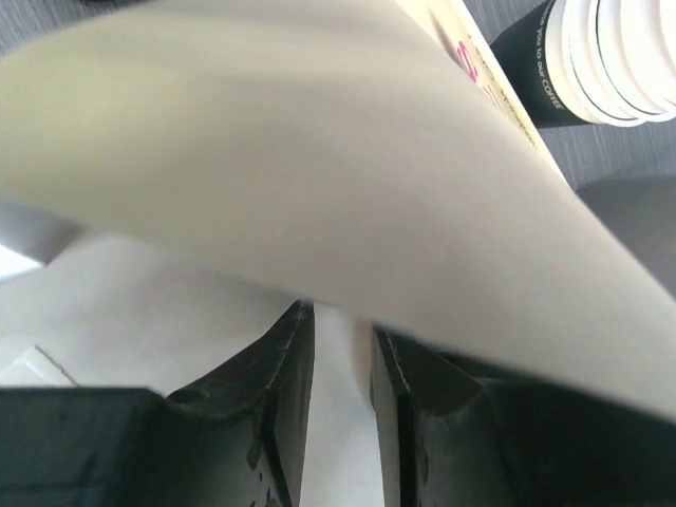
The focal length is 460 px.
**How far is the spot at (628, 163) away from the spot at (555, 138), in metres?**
0.086

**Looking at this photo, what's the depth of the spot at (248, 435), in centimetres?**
6.2

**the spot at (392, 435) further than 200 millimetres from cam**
no

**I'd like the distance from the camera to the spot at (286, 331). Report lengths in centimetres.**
11.7

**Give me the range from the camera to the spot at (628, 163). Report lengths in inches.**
15.3

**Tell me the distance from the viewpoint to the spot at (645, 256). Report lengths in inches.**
11.9

